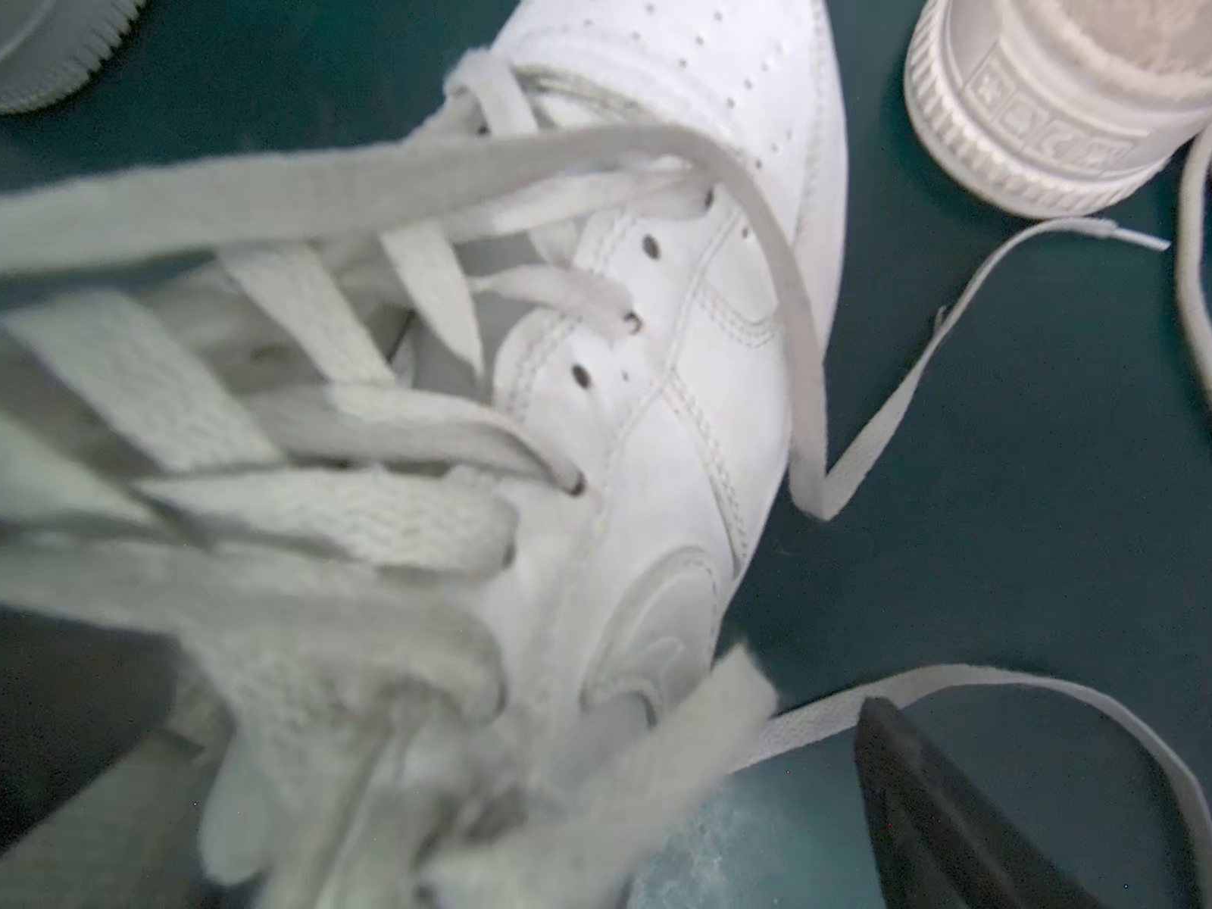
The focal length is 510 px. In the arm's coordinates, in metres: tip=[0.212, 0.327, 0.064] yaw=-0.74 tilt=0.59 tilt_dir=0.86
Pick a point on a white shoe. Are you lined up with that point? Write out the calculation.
White shoe: at (1059, 96)
Where the gripper would land: (649, 660)
Offset right in the picture ≈ 0.098 m
Offset up in the picture ≈ 0.133 m
Picture right, in the arm's axes = (cos(yaw), sin(yaw)) = (cos(-0.74), sin(-0.74)) = (0.738, -0.674)
Picture up, in the arm's axes = (-sin(yaw), cos(yaw)) = (0.674, 0.738)
Move = offset right × picture right + offset up × picture up = 0.098 × (0.738, -0.674) + 0.133 × (0.674, 0.738) = (0.162, 0.032) m
Goal = tip + move = (0.212, 0.327) + (0.162, 0.032) = (0.374, 0.359) m
Distance to move = √(0.162² + 0.032²) = 0.165 m
Lined up (within 0.02 m)? 0.165 ≥ 0.02, so no
